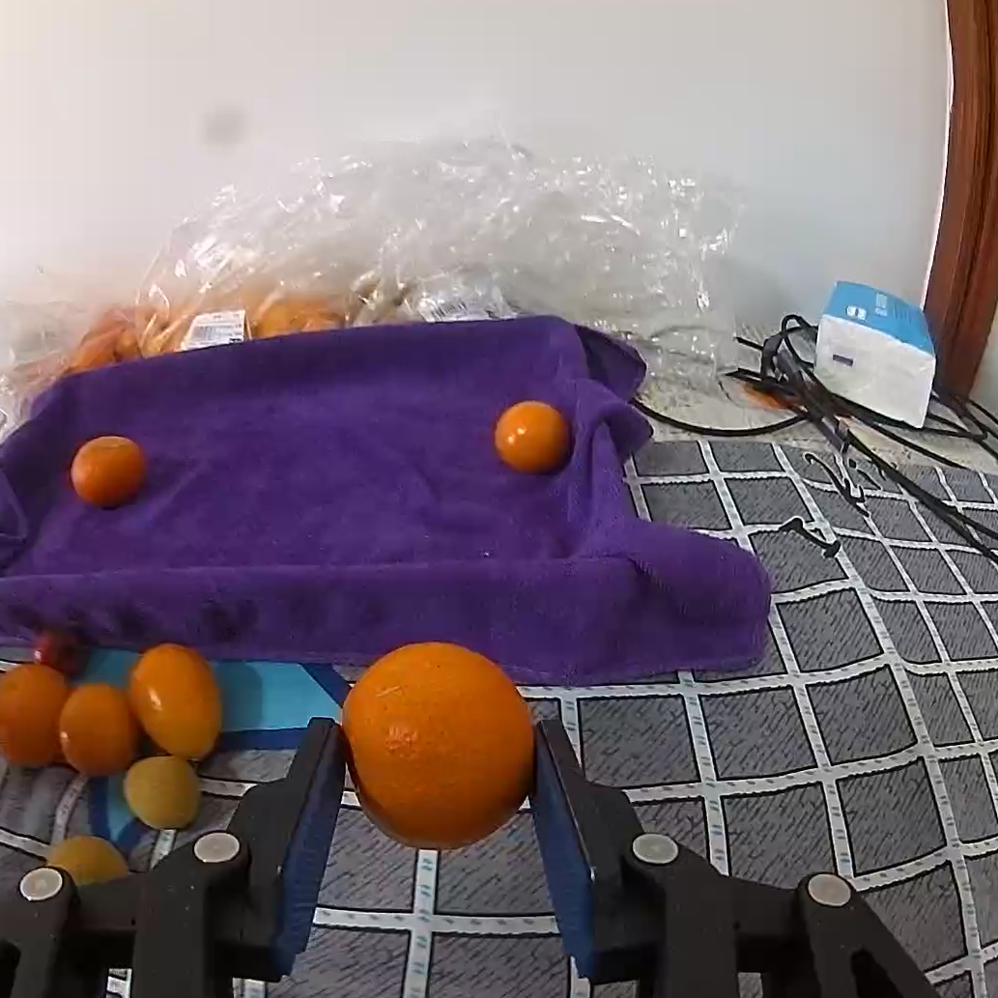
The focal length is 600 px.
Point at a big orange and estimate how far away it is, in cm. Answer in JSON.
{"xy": [436, 723], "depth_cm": 9.9}
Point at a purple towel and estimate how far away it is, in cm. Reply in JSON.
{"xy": [328, 505], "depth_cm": 26.4}
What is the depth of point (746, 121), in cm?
31.2
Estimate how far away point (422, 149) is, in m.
0.360
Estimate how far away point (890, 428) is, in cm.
29.5
